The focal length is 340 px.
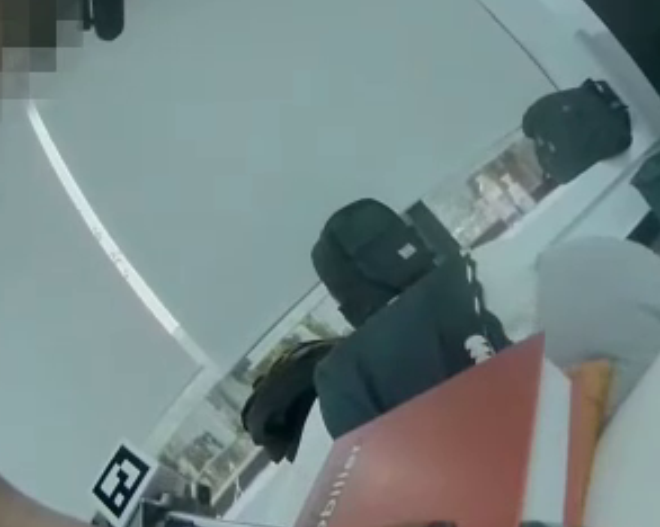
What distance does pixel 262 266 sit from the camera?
4.199 feet

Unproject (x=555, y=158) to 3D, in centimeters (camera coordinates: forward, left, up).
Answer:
(105.4, -74.7, 42.1)

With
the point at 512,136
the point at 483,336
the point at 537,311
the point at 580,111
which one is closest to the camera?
the point at 537,311

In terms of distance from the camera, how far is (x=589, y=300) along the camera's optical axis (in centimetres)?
31.8

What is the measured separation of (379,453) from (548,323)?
1.100ft

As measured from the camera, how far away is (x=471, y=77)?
1.278m

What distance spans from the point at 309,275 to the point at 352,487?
108.1cm

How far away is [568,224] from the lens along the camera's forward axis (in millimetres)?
962

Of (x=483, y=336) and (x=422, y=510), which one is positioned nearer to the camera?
(x=422, y=510)

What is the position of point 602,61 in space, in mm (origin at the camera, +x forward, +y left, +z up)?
(1009, -922, 869)

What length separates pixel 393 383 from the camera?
633 millimetres

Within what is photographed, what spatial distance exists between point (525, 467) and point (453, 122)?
1.363 m

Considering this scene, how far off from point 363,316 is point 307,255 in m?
0.412

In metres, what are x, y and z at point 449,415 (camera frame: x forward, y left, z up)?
(0.138, -0.050, -0.068)

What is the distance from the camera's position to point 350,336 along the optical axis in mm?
749

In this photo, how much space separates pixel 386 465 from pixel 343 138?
1.267 m

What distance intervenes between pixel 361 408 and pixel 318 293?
24.98 inches

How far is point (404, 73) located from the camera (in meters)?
1.330

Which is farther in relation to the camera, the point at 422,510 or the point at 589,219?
the point at 589,219

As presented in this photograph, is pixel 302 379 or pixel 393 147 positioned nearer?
pixel 302 379

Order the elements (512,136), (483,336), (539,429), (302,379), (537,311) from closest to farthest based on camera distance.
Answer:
(539,429) < (537,311) < (483,336) < (302,379) < (512,136)

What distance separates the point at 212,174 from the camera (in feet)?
4.460

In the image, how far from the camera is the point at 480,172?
3.924ft
